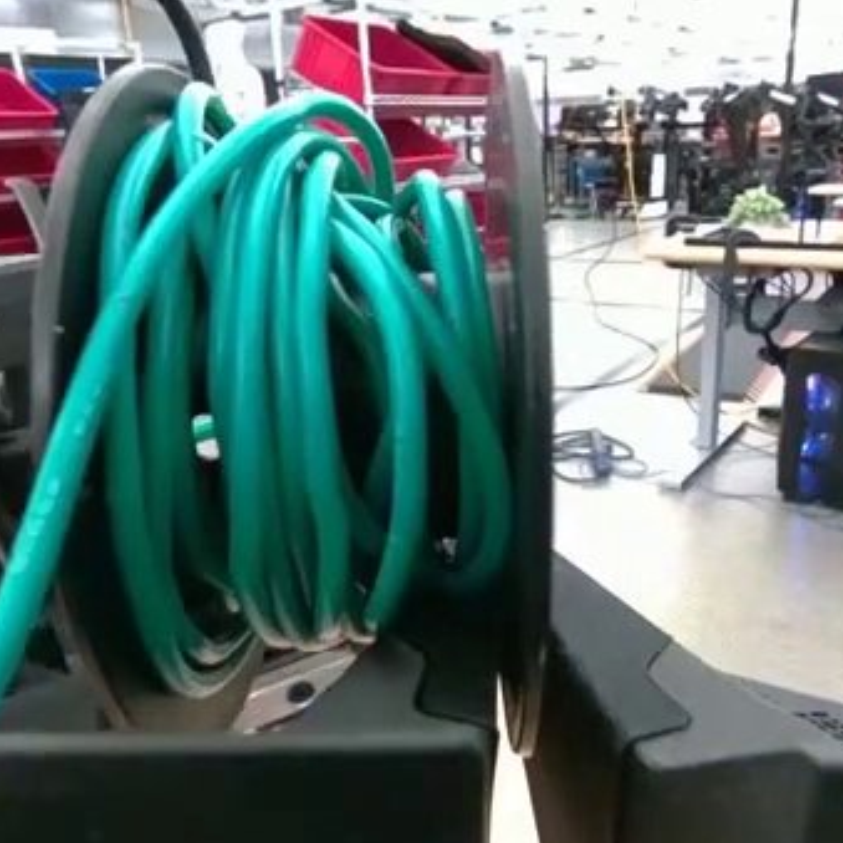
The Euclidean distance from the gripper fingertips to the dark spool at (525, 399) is 4 centimetres.
